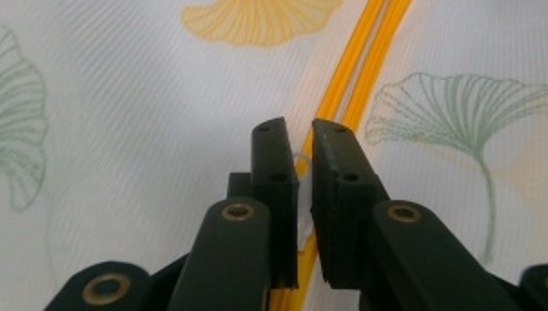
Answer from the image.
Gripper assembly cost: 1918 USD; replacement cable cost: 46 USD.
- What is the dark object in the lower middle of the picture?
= It is a black gripper with two jaws.
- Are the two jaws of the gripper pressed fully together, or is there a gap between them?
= There is a narrow gap between the two jaws.
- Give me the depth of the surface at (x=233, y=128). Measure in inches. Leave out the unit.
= 4.4
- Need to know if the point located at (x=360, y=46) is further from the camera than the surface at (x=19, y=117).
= yes
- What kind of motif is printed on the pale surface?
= The surface is printed with fan-shaped leaves that resemble ginkgo leaves.
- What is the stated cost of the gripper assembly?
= 1918 USD
